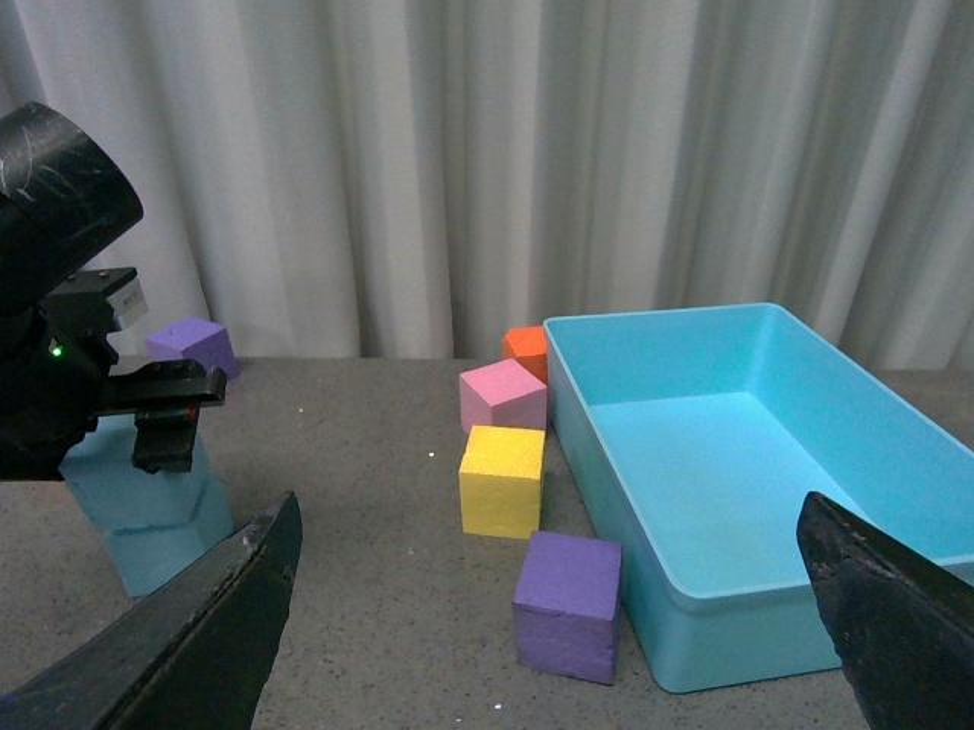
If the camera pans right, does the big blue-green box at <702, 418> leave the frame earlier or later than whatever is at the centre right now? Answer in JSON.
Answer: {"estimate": "later"}
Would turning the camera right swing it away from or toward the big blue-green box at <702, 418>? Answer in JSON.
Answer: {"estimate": "toward"}
